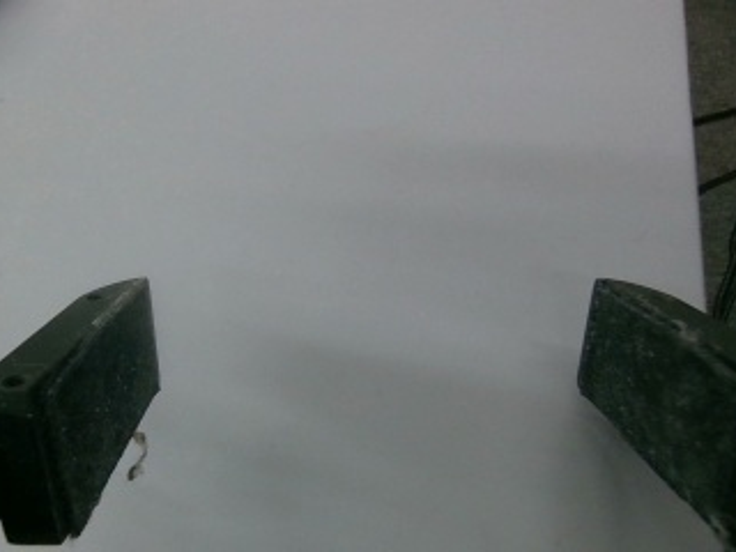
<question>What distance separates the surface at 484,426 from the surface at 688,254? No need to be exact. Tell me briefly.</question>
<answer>The distance is about 6 cm.</answer>
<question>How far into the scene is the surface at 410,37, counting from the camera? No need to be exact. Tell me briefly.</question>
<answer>Maybe 17 cm.</answer>
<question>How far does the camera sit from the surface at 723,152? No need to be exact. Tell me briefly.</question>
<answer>100 cm.</answer>
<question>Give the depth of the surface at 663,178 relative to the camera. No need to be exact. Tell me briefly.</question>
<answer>Roughly 13 cm.</answer>
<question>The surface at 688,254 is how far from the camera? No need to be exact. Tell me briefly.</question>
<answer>About 11 cm.</answer>
